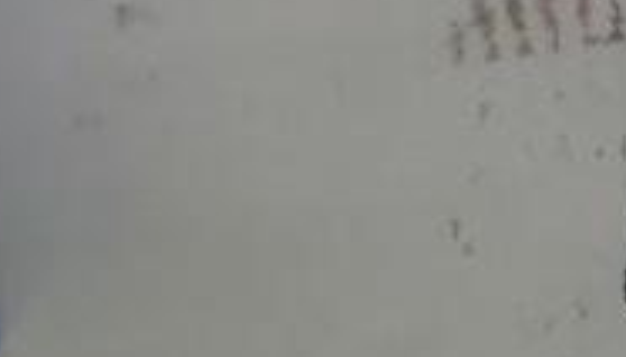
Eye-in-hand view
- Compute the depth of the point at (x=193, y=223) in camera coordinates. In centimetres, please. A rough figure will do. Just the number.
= 27
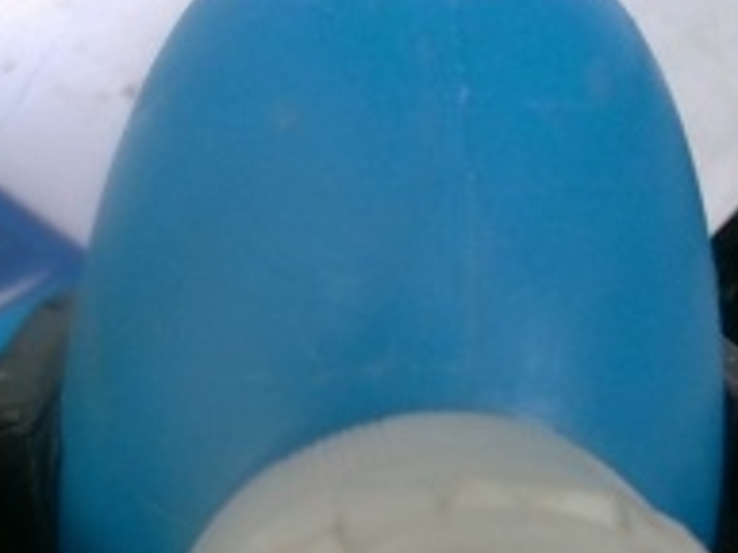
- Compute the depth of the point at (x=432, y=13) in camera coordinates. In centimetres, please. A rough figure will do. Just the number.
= 8
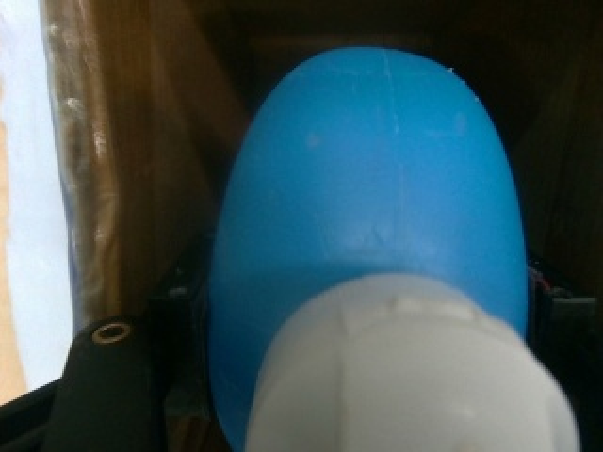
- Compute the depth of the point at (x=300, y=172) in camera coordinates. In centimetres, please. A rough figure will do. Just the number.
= 7
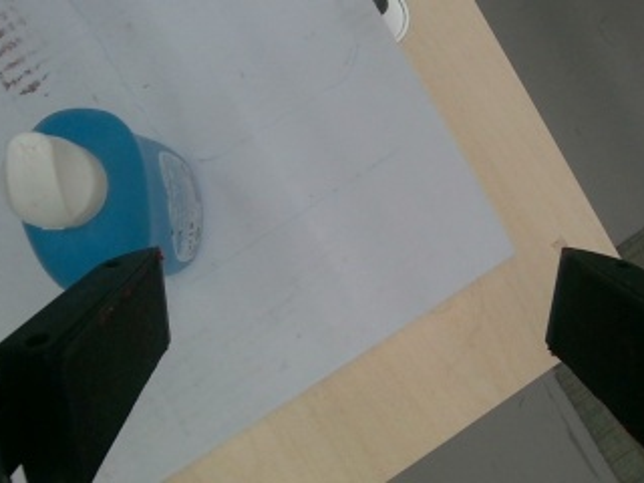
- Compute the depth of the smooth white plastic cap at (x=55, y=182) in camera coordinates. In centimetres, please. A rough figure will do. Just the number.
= 15
